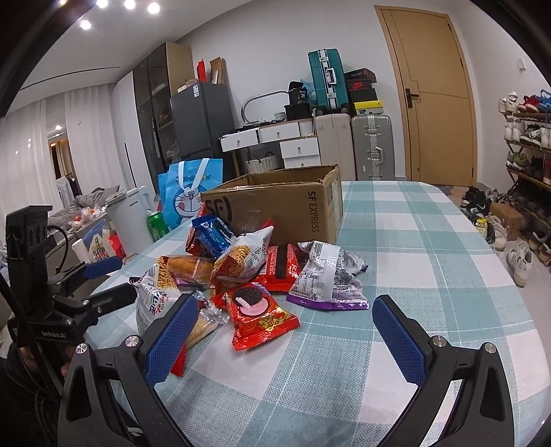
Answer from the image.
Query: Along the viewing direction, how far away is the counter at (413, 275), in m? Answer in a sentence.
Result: Measured from the camera, the counter at (413, 275) is 0.223 m away.
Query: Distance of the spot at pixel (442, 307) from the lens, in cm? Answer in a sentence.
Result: The camera sees the spot at pixel (442, 307) at a depth of 16.9 cm.
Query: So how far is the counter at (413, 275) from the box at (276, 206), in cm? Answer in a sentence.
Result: The 3D distance between the counter at (413, 275) and the box at (276, 206) comes to 19.4 cm.
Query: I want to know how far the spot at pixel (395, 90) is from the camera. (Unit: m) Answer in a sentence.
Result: From the lens, the spot at pixel (395, 90) is about 1.567 m away.
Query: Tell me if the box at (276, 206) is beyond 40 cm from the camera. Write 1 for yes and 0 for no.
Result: 0
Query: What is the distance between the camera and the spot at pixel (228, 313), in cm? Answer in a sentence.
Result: The camera sees the spot at pixel (228, 313) at a depth of 20.2 cm.
